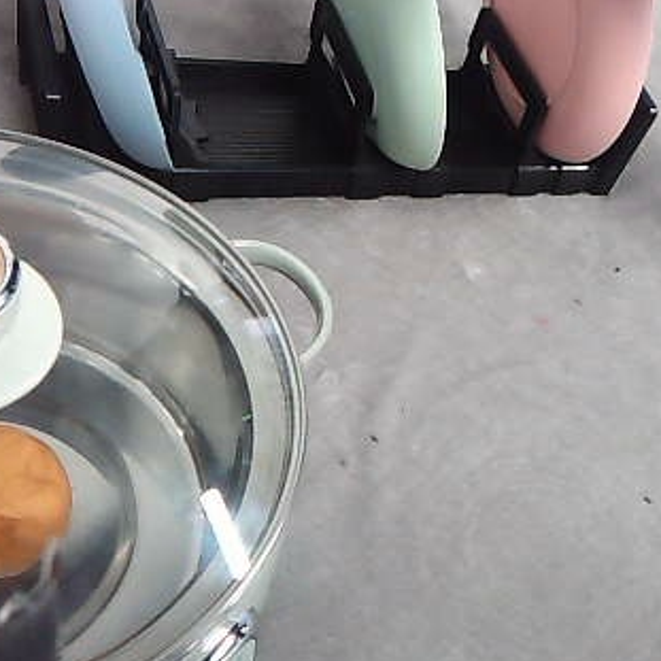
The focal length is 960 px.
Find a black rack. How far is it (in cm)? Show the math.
Position in the image: (253, 128)
Edge pixels: (321, 195), (339, 15)
Size in the image = √((339 − 321)² + (195 − 15)²) = 181 px
True size ≈ 11.5 cm
Depth = focal length × true size / size in the image = 960 × 11.5 / 181 = 61.0 cm
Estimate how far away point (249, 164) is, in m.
0.61
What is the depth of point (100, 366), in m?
0.45
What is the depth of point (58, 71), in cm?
52.8
